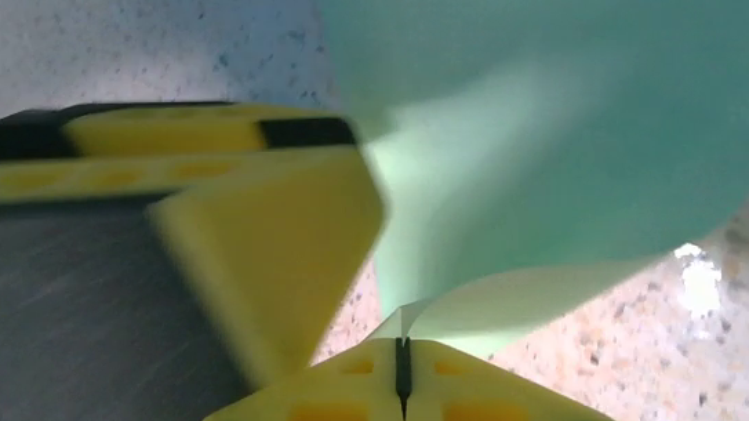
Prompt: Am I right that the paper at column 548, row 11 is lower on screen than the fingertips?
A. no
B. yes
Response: A. no

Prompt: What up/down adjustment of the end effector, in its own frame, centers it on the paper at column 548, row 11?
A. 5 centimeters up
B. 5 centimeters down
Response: A. 5 centimeters up

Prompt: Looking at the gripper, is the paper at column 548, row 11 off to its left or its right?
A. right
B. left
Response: A. right

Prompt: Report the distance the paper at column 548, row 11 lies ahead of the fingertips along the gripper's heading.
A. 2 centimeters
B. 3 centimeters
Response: B. 3 centimeters

